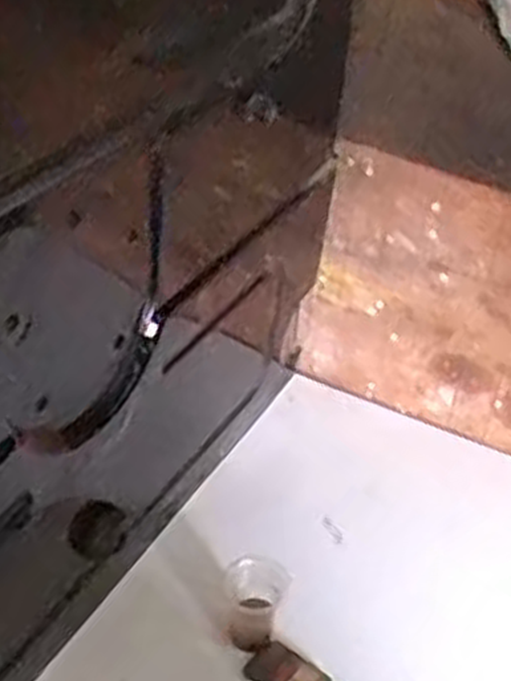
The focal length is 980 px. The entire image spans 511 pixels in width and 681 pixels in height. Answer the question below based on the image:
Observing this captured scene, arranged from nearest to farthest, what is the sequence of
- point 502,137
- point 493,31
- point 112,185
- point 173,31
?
1. point 112,185
2. point 493,31
3. point 502,137
4. point 173,31

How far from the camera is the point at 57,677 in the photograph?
95.5 cm

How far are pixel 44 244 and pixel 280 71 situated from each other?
1.363ft

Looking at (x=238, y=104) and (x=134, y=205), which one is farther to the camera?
(x=238, y=104)

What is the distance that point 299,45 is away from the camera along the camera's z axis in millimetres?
1102

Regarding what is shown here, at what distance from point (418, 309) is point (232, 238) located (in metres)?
0.25

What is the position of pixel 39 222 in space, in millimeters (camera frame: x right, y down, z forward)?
(-181, -97, 841)

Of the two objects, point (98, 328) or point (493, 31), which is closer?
point (98, 328)

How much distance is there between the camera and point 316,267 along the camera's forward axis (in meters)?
1.24

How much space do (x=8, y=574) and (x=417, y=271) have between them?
1.910 feet

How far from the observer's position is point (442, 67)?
3.514ft

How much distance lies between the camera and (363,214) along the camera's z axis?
117.9cm

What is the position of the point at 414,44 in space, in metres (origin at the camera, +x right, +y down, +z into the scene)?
(0.169, -0.311, 1.064)

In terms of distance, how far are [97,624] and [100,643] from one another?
19 mm

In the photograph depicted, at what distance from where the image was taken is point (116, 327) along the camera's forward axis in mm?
877

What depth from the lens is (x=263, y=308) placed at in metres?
1.28

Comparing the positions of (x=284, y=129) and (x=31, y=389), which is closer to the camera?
(x=31, y=389)

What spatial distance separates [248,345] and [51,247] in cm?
48.4

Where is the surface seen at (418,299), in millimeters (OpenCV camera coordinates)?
(199, -49, 1194)

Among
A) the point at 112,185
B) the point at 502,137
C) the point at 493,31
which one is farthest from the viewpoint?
the point at 502,137

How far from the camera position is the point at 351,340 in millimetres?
1272

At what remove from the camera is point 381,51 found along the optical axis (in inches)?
43.44

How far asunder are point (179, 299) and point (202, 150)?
20.1cm
